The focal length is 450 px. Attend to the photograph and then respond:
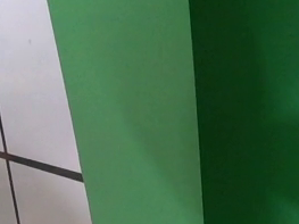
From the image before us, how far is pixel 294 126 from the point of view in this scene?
0.323 feet

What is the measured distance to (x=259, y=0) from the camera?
96 millimetres

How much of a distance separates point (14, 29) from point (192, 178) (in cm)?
13.6

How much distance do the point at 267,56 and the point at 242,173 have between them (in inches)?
0.97

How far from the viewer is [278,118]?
0.317 feet

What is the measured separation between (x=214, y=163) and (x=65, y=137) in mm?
106

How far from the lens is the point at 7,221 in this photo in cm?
25.1

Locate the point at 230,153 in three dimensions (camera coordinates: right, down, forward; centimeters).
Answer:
(1.6, 0.8, 9.2)

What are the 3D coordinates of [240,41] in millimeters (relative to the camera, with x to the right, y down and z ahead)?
(18, -14, 93)

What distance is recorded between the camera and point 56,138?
0.191 metres

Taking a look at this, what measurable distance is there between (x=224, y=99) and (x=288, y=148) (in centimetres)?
1.8

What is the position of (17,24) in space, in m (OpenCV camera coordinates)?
(-0.058, -0.039, 0.196)

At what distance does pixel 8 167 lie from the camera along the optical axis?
23.4cm

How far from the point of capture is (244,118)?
0.093m

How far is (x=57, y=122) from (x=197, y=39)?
0.112 m

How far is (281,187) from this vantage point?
0.314ft

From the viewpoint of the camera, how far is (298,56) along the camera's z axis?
0.101 meters

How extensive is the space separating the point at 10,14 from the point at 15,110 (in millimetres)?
46
